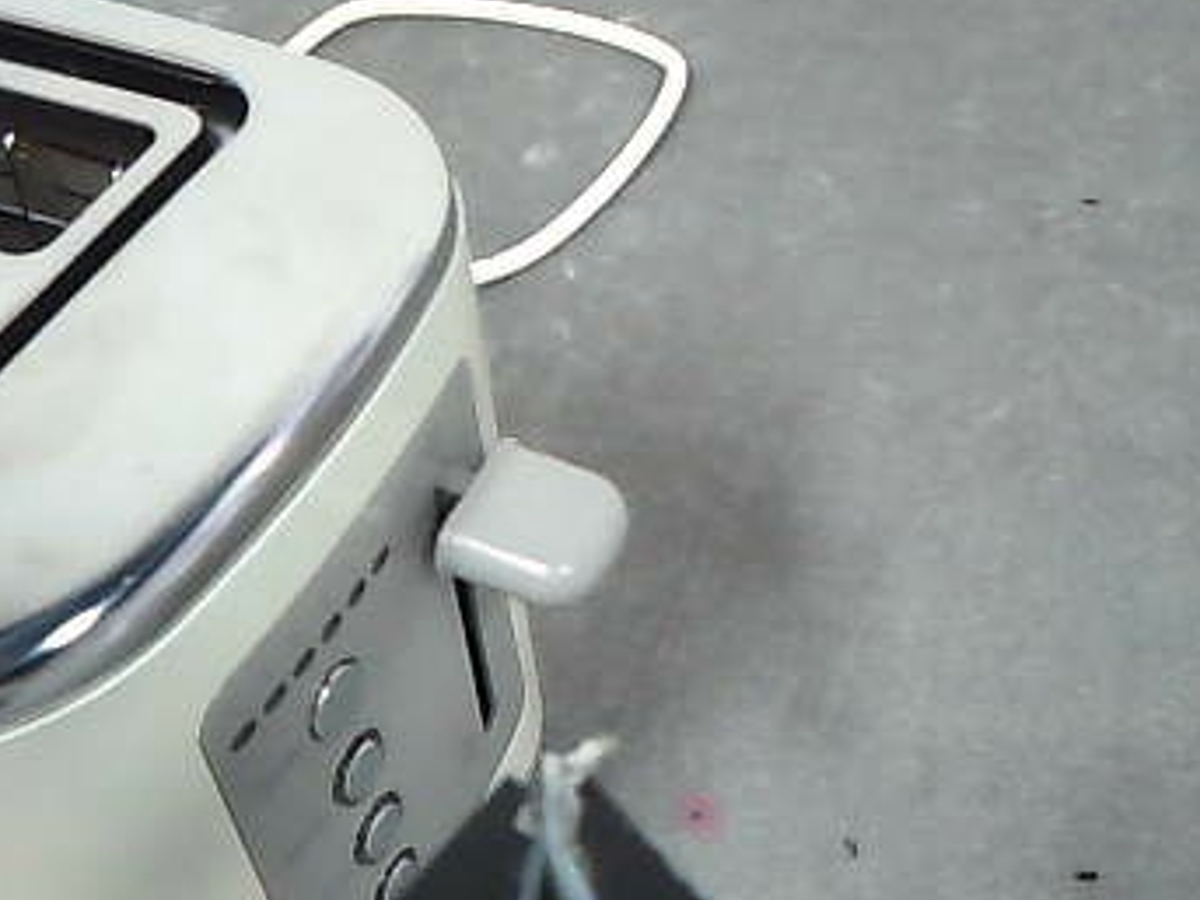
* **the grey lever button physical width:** 2.9 cm
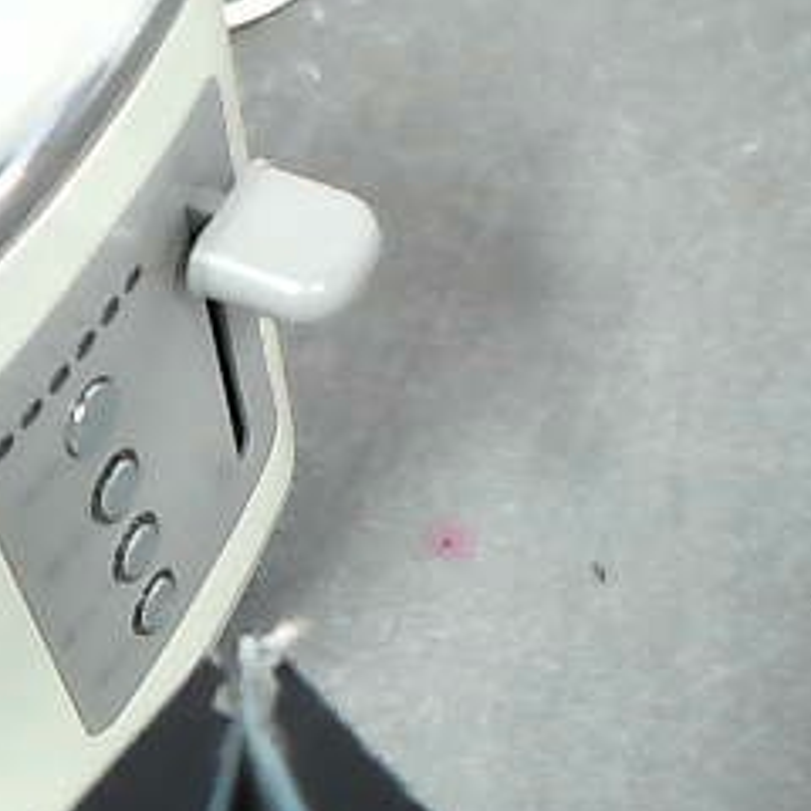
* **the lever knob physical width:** 3.0 cm
